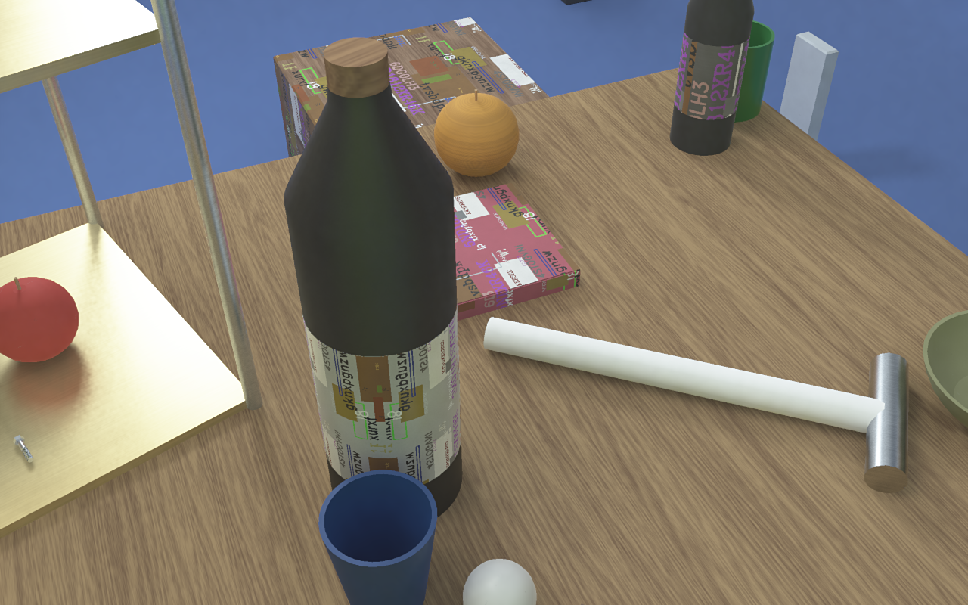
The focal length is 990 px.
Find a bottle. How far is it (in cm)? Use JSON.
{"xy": [378, 280], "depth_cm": 50.1}
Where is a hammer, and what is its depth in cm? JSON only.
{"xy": [740, 389], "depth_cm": 70.1}
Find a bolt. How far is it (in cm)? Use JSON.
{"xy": [21, 444], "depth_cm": 67.6}
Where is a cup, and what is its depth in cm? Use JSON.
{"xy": [380, 533], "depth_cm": 60.1}
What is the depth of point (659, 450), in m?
0.686
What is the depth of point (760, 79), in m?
0.992
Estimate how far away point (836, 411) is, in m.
0.685
